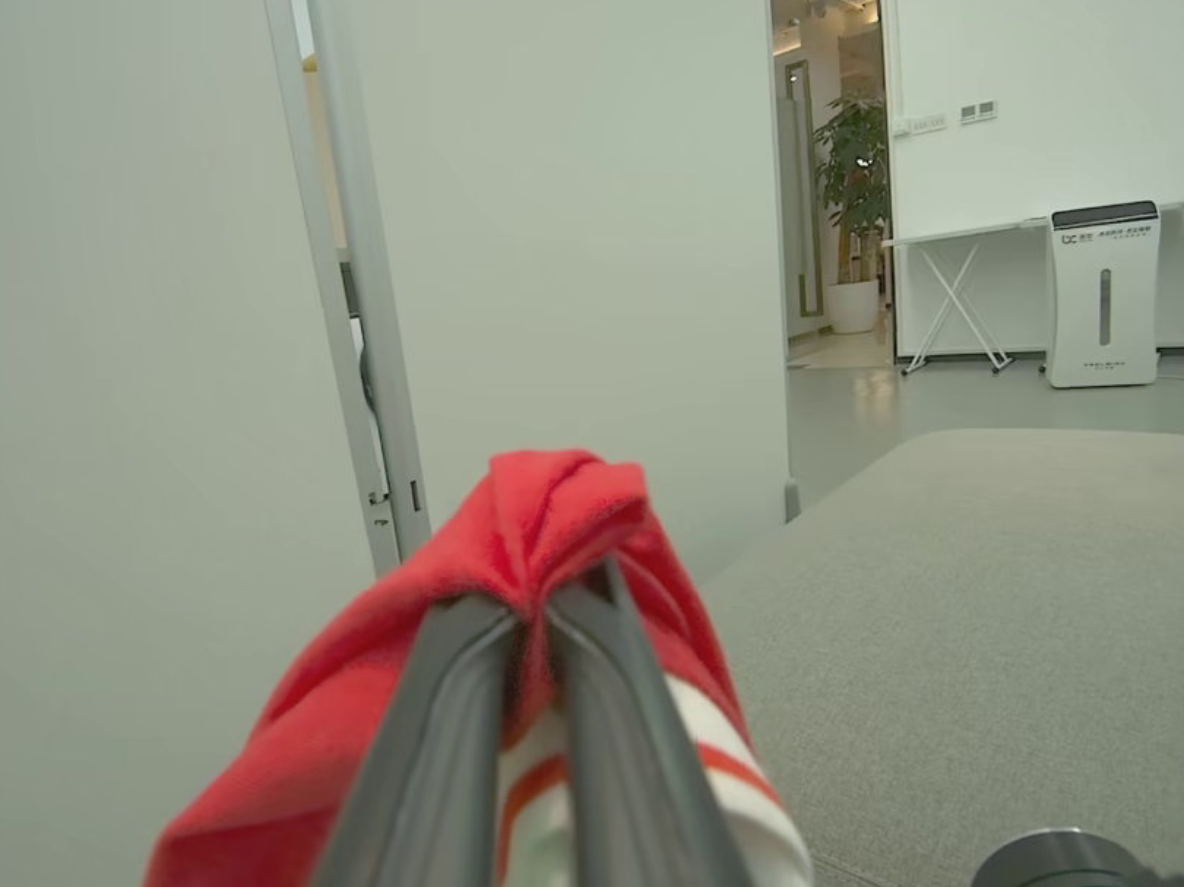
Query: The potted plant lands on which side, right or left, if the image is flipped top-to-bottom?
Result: right
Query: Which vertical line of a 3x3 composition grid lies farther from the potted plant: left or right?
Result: left
